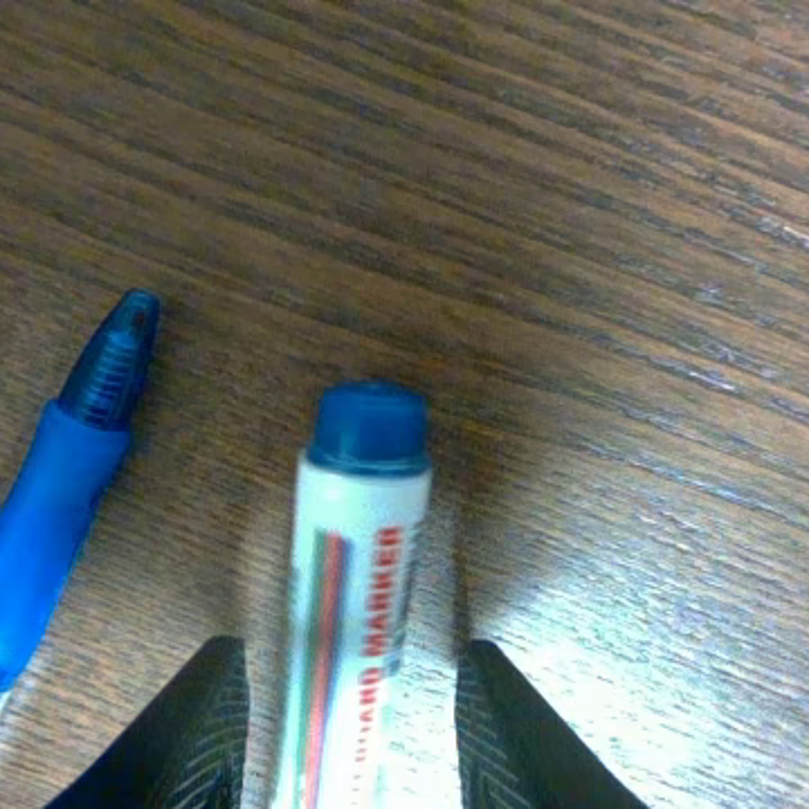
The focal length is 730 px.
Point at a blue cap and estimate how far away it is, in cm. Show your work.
Location: (367, 441)
Opposite edges: (315, 429), (425, 429)
Apparent size = 425 − 315 = 110 px
Physical size ≈ 1.3 cm
Distance = focal length × physical size / apparent size = 730 × 1.3 / 110 = 8.6 cm
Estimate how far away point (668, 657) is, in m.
0.10
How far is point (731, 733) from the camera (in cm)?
10.2
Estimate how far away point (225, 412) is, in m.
0.10
